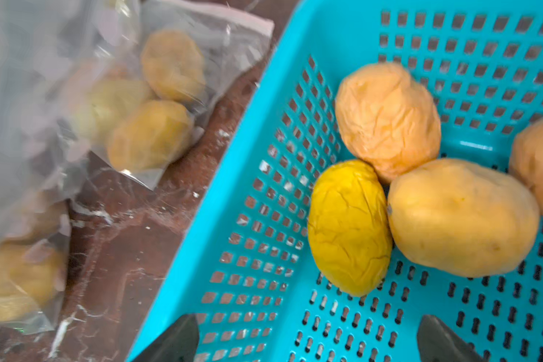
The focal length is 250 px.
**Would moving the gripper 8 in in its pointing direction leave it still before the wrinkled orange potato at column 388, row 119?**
nope

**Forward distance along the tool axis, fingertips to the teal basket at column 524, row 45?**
roughly 9.6 cm

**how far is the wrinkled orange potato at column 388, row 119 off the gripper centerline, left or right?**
5.3 cm right

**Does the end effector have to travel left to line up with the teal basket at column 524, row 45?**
nope

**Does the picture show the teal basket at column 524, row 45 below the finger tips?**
nope

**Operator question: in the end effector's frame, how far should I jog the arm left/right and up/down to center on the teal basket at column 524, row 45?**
12.3 cm right, then 9.2 cm up

